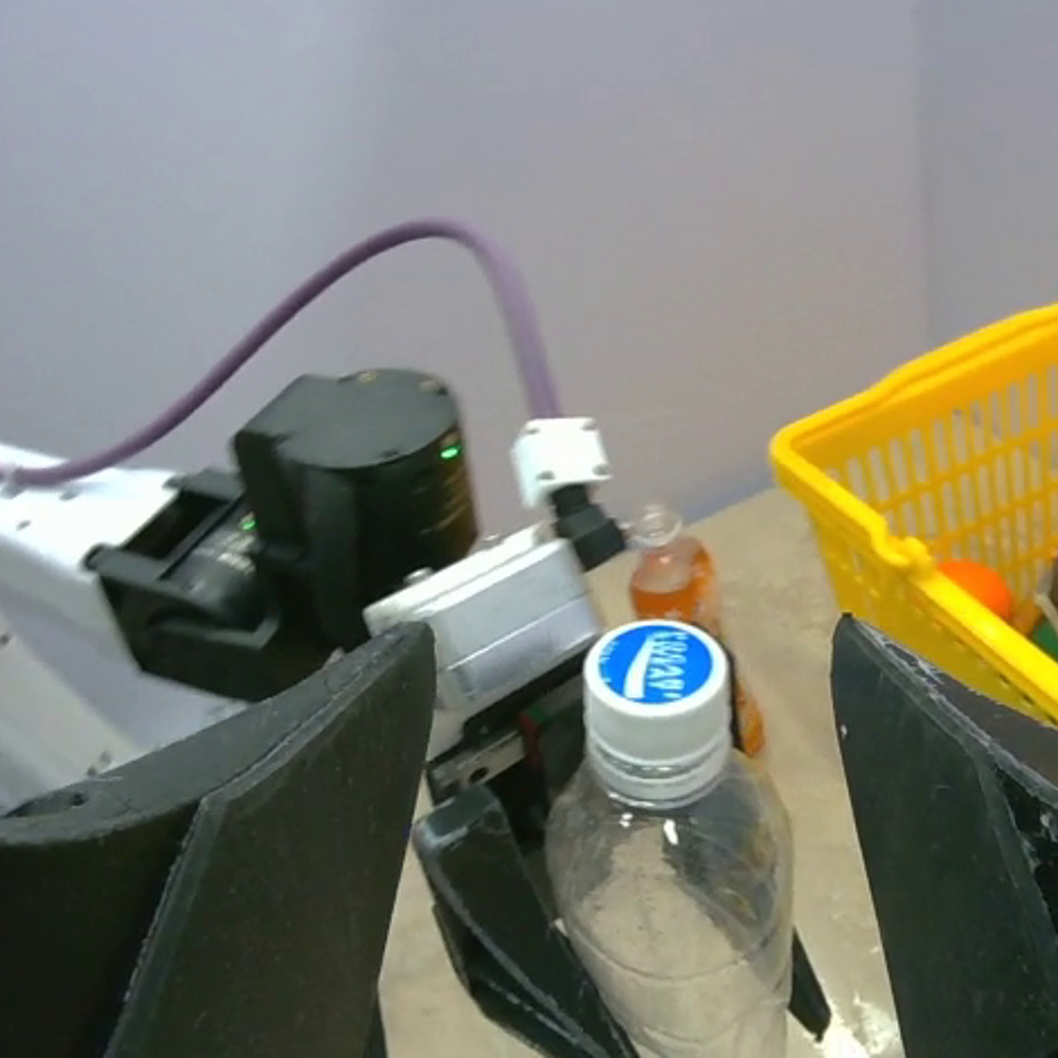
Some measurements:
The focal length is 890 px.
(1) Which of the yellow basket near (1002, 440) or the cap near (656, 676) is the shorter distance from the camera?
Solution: The cap is nearer the lens.
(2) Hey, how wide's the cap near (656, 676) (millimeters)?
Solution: That'd be about 29 mm.
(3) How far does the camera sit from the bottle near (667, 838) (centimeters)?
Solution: The bottle near (667, 838) sits about 18.7 cm away.
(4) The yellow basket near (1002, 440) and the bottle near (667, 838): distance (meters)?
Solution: It comes to 0.495 m.
